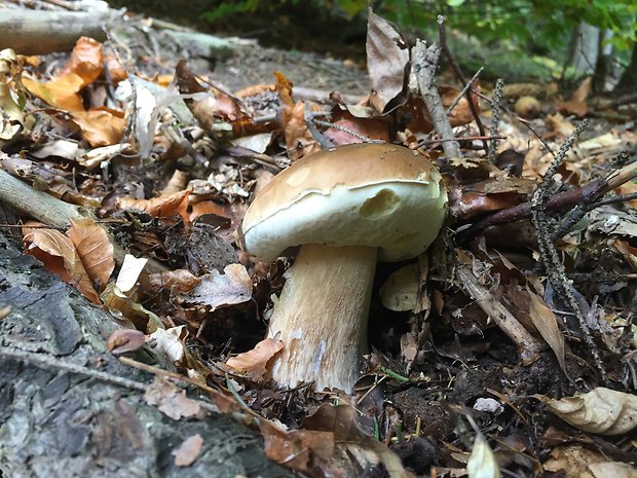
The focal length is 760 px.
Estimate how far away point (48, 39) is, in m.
0.639
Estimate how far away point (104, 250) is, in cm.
41.3
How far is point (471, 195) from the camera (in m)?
0.420
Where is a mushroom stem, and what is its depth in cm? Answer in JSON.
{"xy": [324, 317], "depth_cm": 40.8}
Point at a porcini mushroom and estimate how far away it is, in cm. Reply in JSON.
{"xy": [339, 250], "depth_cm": 40.0}
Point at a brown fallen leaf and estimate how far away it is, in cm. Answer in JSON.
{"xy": [385, 63], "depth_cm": 50.1}
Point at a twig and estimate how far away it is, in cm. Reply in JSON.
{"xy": [554, 256], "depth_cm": 38.5}
